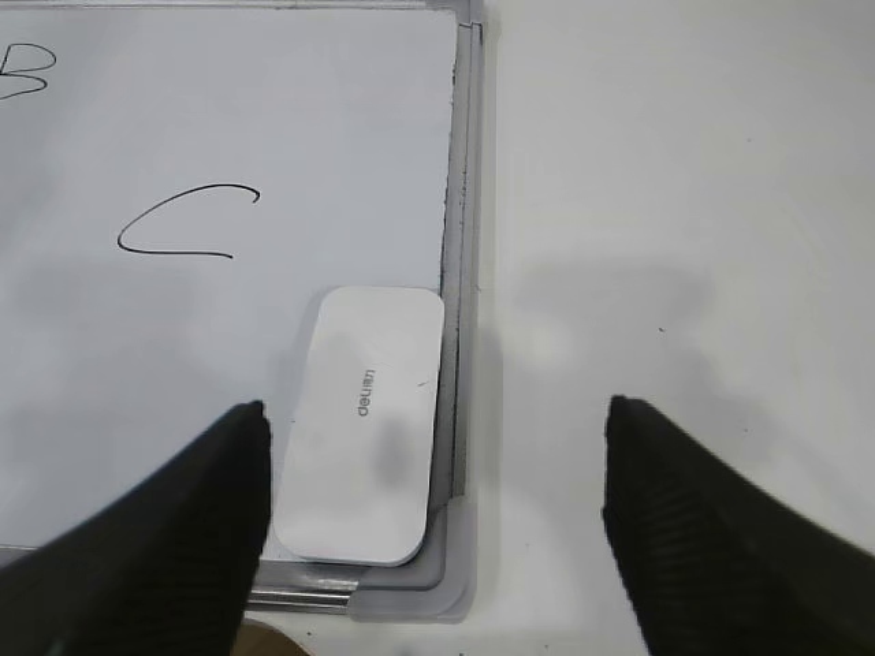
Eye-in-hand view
Input: 0.04 m wide hole, the white eraser at pixel (358, 422) pass or not
Format: JSON
Output: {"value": false}
Input: How far is the white eraser at pixel (358, 422) from me, looking through this camera? Measure in metres. Format: JSON
Output: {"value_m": 0.283}
